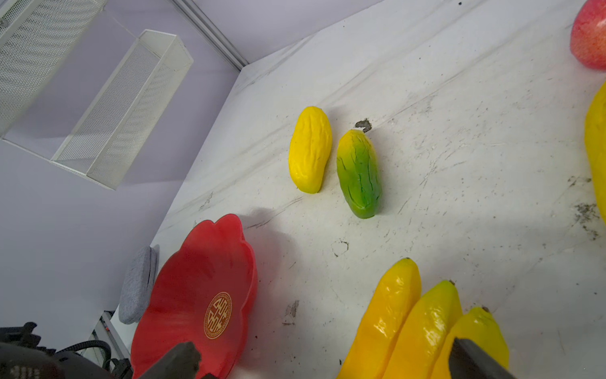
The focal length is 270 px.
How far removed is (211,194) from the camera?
59.1 centimetres

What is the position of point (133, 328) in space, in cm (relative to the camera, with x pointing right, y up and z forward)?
(-32.5, -25.4, 53.8)

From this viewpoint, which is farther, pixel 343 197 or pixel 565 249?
pixel 343 197

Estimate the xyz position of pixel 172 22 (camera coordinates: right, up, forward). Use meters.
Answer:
(-0.338, 0.406, 0.745)

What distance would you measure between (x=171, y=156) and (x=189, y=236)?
381 millimetres

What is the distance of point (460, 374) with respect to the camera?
0.08 meters

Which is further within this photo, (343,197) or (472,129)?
(343,197)

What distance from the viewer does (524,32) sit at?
0.933 feet

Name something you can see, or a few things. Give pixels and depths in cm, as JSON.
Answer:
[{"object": "red flower-shaped fruit bowl", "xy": [193, 292], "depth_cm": 43.7}]

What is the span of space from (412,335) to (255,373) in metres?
0.21

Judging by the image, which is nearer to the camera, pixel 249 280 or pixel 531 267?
pixel 531 267

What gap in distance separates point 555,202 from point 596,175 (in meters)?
0.03

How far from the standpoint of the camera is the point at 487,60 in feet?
0.98

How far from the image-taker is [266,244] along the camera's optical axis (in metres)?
0.40

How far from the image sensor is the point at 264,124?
580 mm

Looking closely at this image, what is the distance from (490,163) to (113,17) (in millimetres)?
811

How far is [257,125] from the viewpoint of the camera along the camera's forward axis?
0.60m

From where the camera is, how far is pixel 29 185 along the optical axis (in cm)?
57.7
